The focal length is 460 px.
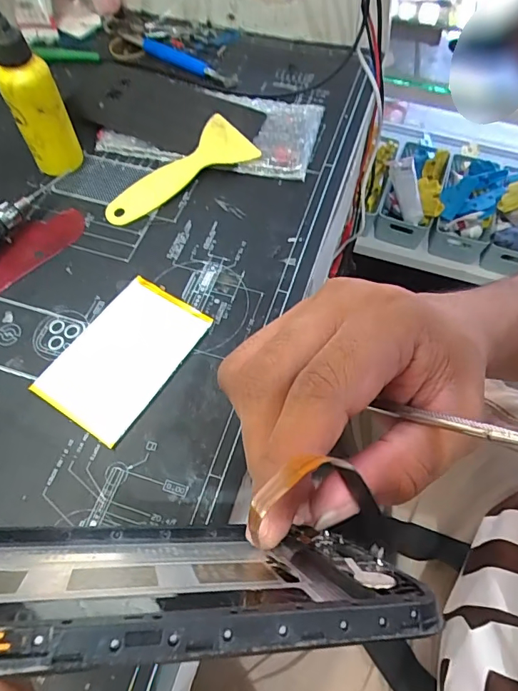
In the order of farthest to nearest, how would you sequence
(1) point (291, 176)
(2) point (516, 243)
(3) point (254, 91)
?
1. (2) point (516, 243)
2. (3) point (254, 91)
3. (1) point (291, 176)

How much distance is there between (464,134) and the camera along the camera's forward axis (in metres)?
1.287

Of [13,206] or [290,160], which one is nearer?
[13,206]

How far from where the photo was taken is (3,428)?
0.264 meters

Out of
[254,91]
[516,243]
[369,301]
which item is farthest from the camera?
[516,243]

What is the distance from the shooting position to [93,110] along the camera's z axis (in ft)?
1.232

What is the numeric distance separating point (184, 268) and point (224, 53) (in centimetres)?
25.0

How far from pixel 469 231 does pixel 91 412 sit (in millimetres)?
862

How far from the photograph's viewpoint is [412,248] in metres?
0.927

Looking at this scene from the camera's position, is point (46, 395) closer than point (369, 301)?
No

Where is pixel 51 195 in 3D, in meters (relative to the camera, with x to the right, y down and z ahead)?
(-0.157, -0.113, 0.349)

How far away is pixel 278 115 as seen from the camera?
37.9 centimetres

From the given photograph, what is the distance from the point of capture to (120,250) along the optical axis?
326 millimetres

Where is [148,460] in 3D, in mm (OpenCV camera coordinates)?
(-62, 64, 257)

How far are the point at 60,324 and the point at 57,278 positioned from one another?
1.48 inches

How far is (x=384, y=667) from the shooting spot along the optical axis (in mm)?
364

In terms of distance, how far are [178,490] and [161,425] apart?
38 millimetres

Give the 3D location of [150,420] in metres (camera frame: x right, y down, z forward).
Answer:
(-0.063, 0.043, 0.267)

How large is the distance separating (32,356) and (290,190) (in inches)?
8.61

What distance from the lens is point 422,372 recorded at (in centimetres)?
16.6

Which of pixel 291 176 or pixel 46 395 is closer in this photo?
pixel 46 395

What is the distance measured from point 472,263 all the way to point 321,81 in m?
0.631

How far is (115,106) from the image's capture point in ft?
1.242
